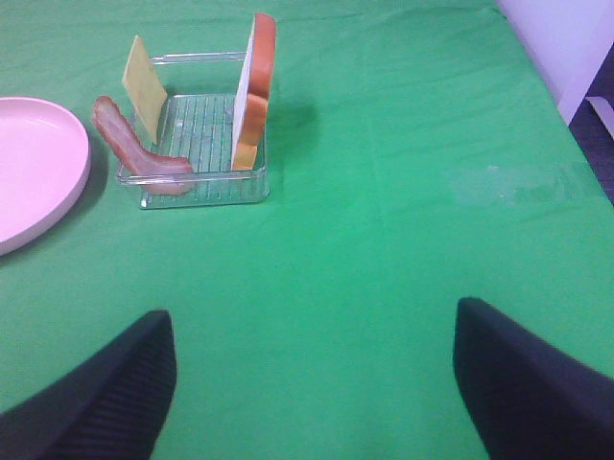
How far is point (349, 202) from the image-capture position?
0.46 meters

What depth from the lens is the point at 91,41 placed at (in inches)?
25.04

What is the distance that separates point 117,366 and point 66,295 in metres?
0.35

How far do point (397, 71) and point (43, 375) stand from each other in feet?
1.59

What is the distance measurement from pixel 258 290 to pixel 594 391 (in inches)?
13.24

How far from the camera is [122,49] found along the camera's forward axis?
0.62 metres

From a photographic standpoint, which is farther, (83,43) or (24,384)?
(83,43)

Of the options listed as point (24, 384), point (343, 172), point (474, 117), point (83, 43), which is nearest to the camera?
point (24, 384)

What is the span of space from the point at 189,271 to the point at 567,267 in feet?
1.05

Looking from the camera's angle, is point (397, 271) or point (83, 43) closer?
point (397, 271)

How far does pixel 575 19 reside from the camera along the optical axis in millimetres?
563

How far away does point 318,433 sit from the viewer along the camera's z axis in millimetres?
329

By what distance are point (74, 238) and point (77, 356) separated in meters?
0.12

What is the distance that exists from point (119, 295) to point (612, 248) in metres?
0.42

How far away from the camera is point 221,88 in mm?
573

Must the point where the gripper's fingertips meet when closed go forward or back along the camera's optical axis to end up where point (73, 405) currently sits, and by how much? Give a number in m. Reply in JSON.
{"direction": "back", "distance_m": 0.044}

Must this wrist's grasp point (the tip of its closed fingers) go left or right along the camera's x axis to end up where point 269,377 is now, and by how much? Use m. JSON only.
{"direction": "left", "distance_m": 0.028}

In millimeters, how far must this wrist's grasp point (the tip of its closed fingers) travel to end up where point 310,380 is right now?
249

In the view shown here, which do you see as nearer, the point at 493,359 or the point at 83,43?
the point at 493,359

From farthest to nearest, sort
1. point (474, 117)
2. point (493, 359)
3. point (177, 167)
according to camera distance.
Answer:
1. point (474, 117)
2. point (177, 167)
3. point (493, 359)

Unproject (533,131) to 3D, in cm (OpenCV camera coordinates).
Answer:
(24.3, -8.7, 51.9)

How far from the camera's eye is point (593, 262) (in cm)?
41.3

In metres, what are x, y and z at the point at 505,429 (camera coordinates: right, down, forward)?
(0.039, 0.043, 0.096)

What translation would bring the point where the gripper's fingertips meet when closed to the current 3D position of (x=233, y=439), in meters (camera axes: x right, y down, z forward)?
(-0.050, 0.122, 0.207)

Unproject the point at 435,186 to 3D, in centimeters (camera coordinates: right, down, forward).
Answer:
(12.5, -2.6, 47.0)

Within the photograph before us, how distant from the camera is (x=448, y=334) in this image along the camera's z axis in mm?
372

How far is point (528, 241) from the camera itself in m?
0.43
